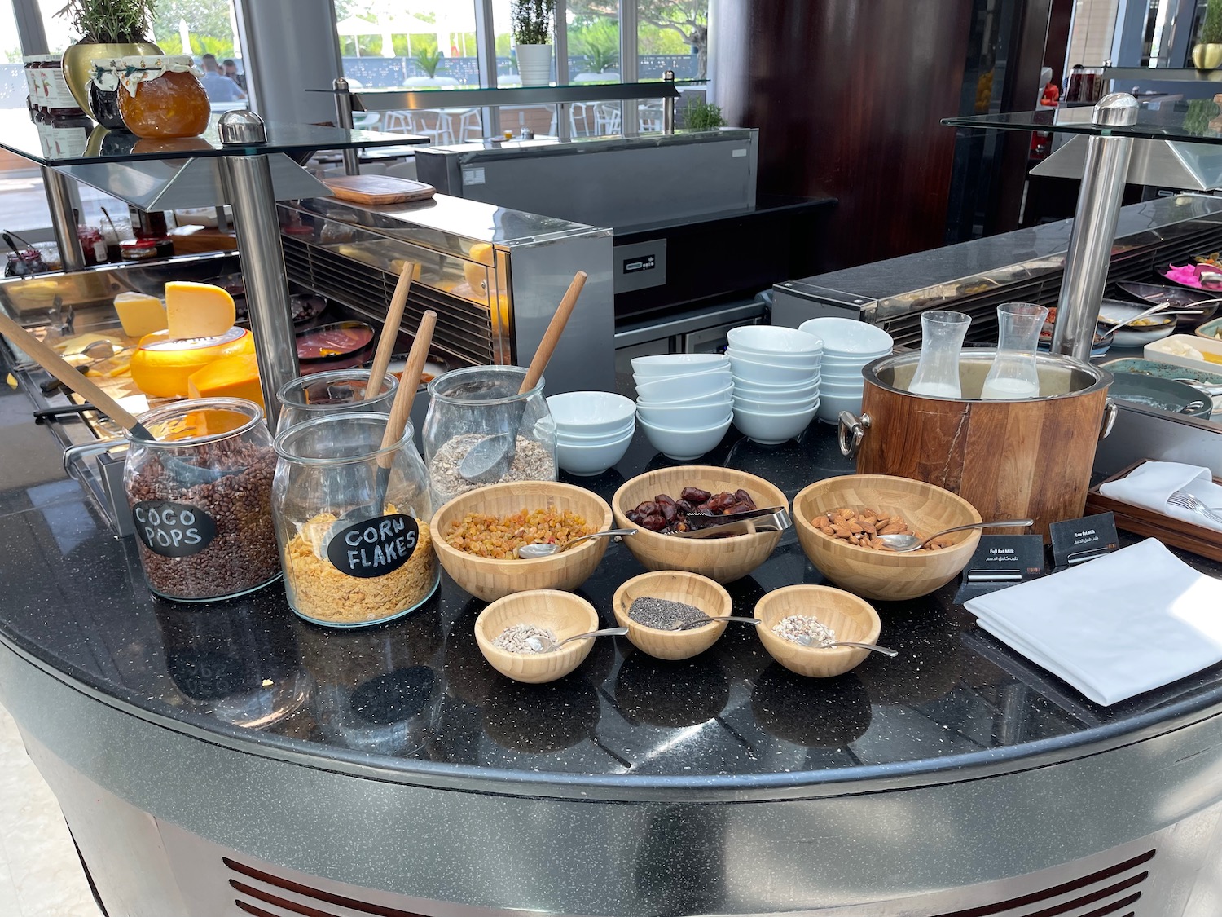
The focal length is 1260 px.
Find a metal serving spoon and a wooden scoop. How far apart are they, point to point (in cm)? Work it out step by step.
Metal serving spoon: pixel (920, 543), depth ≈ 124.6 cm
Wooden scoop: pixel (393, 428), depth ≈ 123.7 cm
Offset across the image ≈ 53.2 cm
Depth offset = 124.6 - 123.7 = 0.9 cm
Distance = √(offset across the image² + depth offset²) = √(53.2² + 0.9²) = 53.2 cm
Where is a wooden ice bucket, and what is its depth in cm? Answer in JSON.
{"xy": [986, 435], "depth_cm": 131.0}
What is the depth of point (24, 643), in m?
1.229
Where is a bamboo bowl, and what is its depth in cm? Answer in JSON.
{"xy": [886, 565], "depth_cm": 119.3}
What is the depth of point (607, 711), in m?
1.129
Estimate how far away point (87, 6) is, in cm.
145.6
